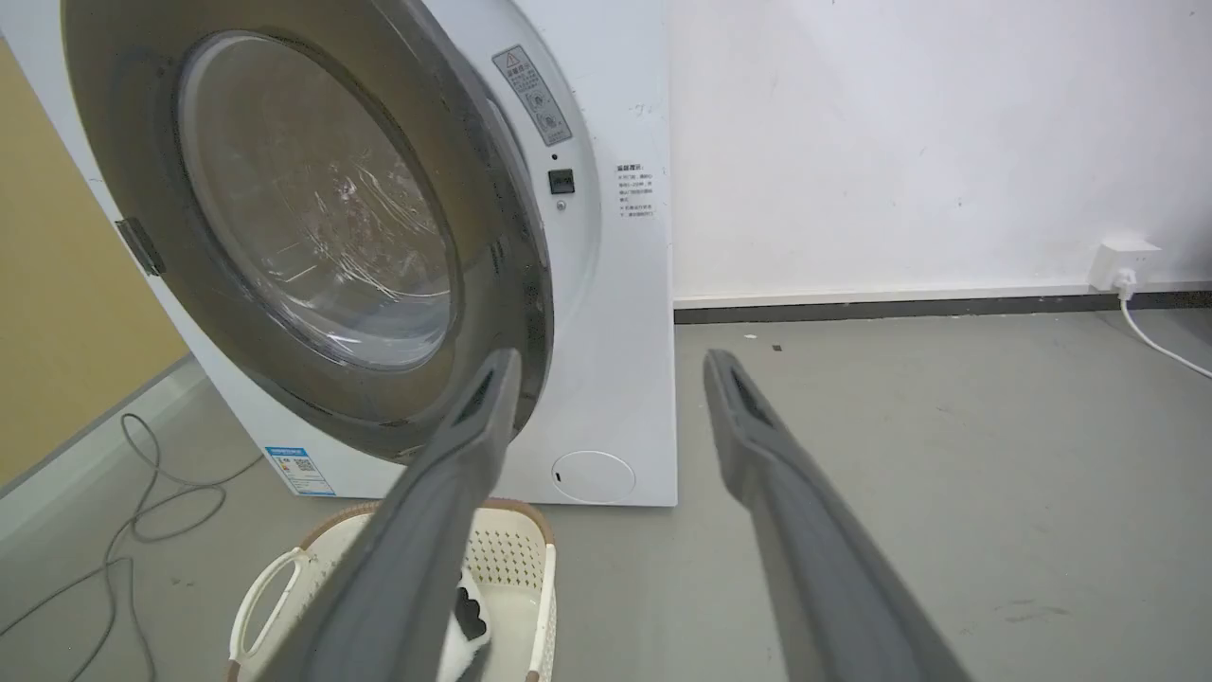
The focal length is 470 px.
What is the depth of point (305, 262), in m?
0.531
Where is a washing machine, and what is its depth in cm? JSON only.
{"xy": [372, 164], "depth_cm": 46.6}
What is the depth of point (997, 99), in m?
0.775
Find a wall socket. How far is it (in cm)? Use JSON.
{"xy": [1117, 252], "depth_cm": 86.5}
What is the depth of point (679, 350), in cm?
101.4
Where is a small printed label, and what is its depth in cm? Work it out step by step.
Position in the image: (632, 178)
Opposite edges: (634, 163), (636, 217)
Span in the image = sqrt((636 - 634)^2 + (217 - 163)^2) = 54 px
Physical span ≈ 4.6 cm
Depth = focal length * physical span / span in the image = 470 * 4.6 / 54 = 40.0 cm
